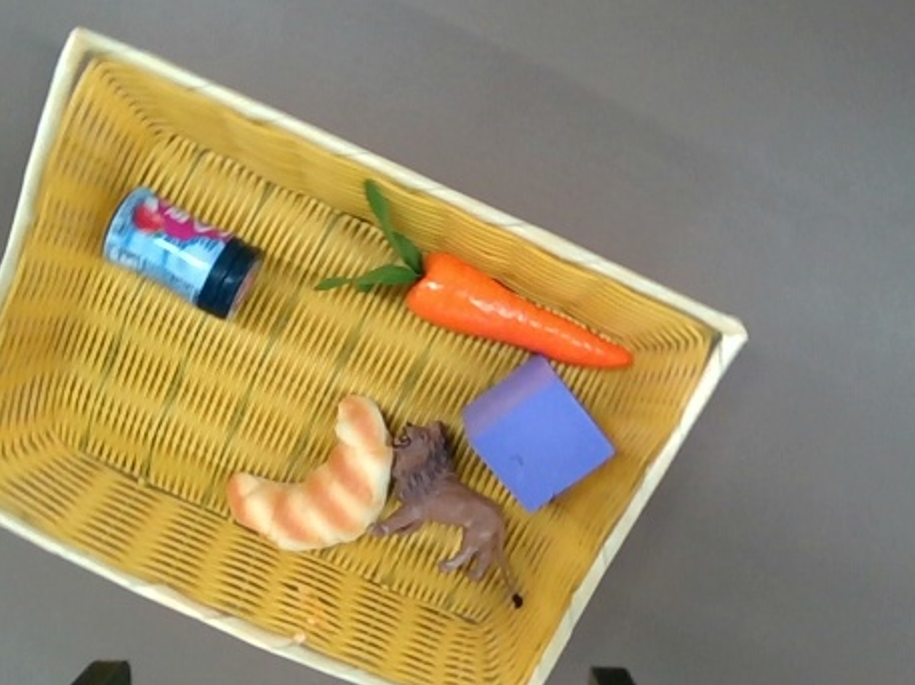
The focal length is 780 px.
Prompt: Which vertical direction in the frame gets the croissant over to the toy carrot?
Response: Up.

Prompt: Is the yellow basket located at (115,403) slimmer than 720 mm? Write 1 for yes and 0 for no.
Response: 1

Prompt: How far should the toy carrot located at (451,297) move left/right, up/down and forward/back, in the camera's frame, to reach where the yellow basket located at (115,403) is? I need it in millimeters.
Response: 217 mm left, 61 mm down, 58 mm forward.

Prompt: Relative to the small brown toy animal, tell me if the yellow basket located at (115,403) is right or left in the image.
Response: Left.

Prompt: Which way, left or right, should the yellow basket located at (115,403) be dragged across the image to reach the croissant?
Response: Right.

